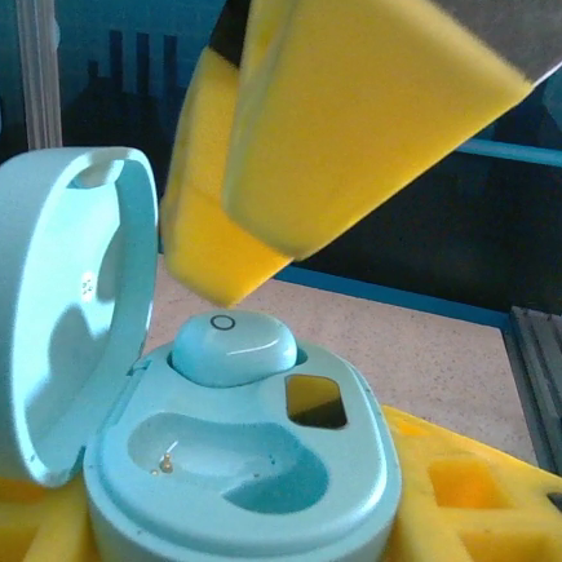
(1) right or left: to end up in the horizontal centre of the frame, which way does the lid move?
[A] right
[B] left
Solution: A
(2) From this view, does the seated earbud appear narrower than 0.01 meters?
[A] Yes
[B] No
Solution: B
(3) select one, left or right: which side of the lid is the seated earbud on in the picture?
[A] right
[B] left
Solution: A
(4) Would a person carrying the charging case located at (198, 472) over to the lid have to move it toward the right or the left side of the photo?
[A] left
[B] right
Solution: A
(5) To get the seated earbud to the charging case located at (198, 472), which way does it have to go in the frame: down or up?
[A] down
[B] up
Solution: A
